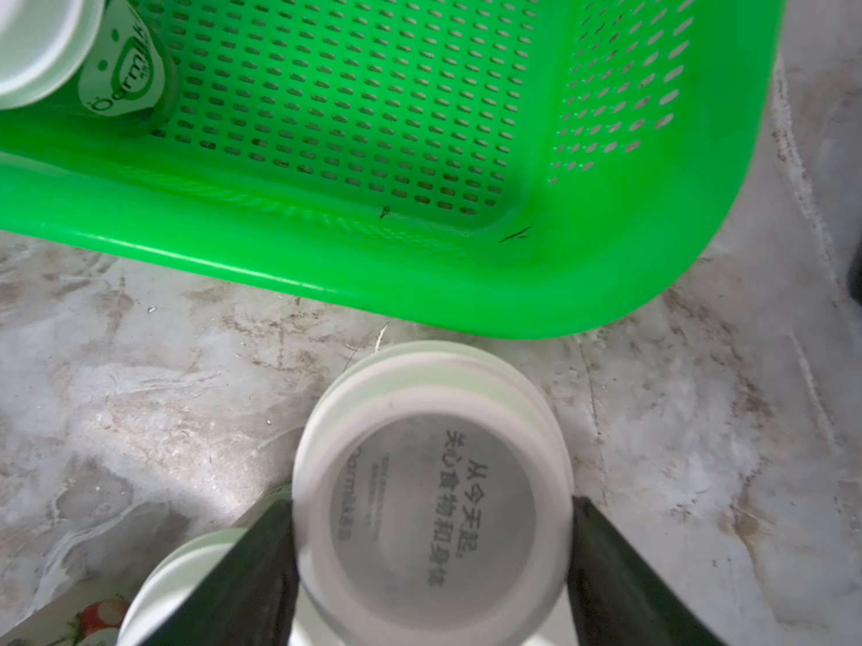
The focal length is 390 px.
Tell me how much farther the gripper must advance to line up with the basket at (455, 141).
I'd say 14.4 centimetres.
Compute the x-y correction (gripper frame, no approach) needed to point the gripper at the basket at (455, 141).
Go 0.9 centimetres to the right and 6.6 centimetres up.
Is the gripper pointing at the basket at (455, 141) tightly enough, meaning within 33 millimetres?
No.
